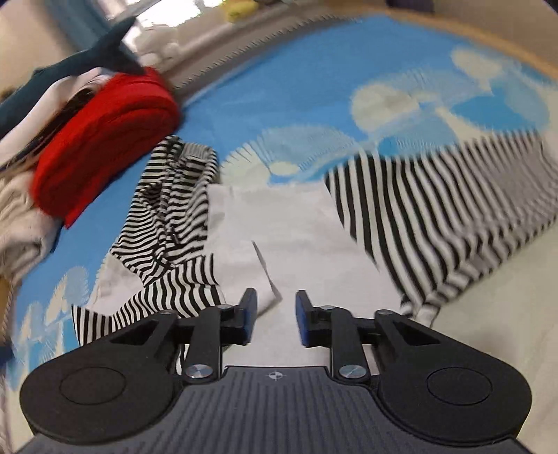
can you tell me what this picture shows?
a black two-jawed gripper hovers over a black and white striped garment spread on a bed with a blue patterned cover, with a red item and other soft things piled off to the left.
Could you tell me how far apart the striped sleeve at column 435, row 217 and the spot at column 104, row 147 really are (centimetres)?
That's roughly 81.5 centimeters.
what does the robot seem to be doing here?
folding a striped shirt
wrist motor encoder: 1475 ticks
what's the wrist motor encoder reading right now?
1475 ticks
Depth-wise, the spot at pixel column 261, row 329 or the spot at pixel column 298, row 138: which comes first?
The spot at pixel column 261, row 329 is nearer.
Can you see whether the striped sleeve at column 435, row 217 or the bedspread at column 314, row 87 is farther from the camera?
The bedspread is further away.
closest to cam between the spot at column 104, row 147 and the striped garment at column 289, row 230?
The striped garment.
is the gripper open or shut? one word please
open
